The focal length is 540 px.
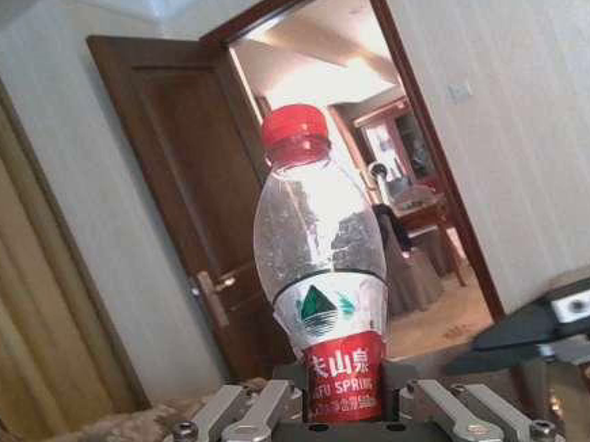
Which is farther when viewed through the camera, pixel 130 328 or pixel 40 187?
pixel 40 187

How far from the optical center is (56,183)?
237.4 cm

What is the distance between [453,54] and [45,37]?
1726mm

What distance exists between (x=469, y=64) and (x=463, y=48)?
0.077m

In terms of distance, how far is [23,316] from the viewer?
2528mm

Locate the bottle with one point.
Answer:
(320, 274)

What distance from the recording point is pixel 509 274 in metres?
2.455

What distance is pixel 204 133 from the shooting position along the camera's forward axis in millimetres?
2452

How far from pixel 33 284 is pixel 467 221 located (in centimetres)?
210.9

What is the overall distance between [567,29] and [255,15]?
4.652ft

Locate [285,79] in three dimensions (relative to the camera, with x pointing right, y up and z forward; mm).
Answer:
(-49, 765, 2956)

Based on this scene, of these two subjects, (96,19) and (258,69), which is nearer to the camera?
(96,19)

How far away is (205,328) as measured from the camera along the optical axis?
86.62 inches

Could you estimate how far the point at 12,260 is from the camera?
259.4 cm

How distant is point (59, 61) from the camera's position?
225.2 cm

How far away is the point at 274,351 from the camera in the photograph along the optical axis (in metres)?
2.362

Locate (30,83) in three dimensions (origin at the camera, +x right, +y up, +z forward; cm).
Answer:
(-111.3, 57.7, 232.9)
